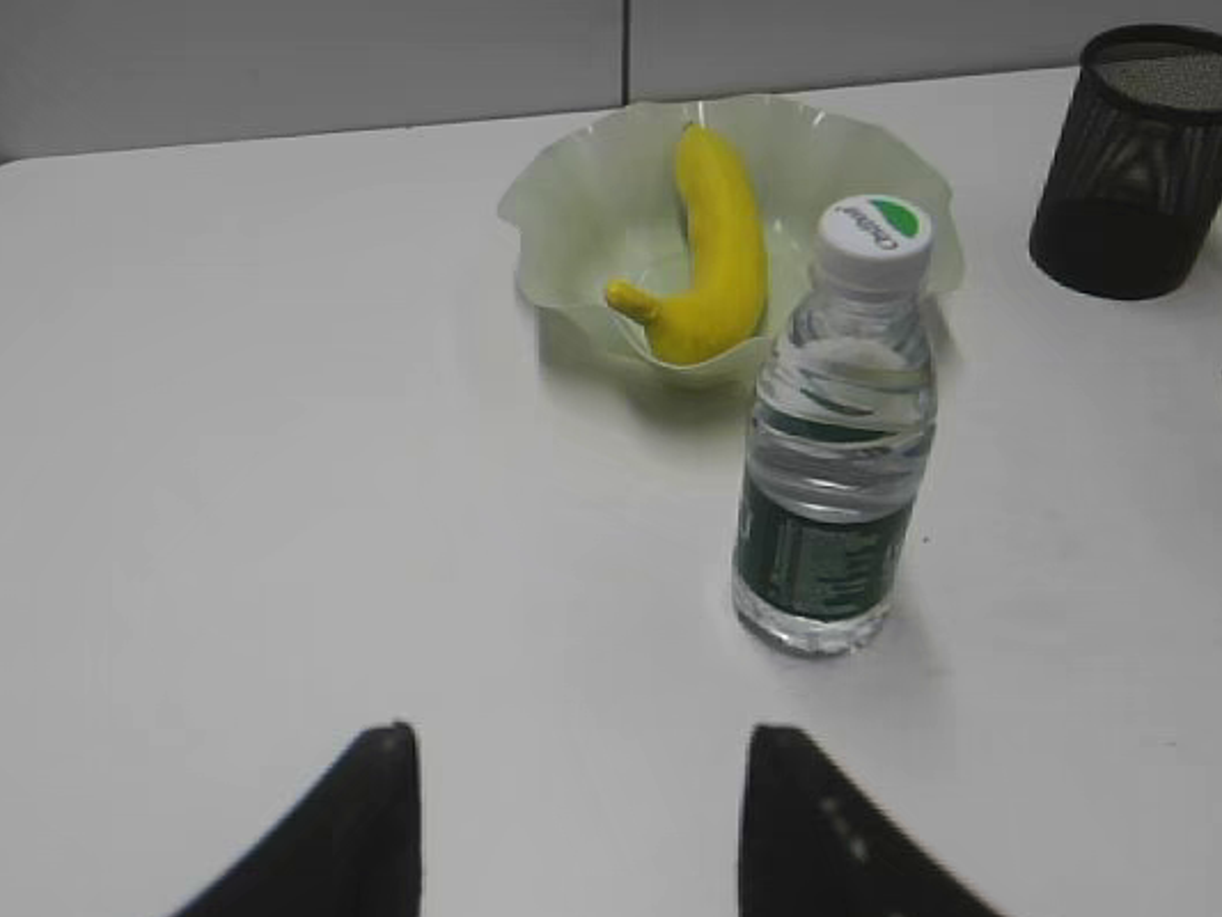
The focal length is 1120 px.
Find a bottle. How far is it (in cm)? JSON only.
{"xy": [828, 455], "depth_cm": 34.1}
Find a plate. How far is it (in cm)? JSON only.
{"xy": [576, 202], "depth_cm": 57.1}
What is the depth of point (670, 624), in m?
0.431
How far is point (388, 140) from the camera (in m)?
0.682
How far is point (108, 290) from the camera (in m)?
0.591
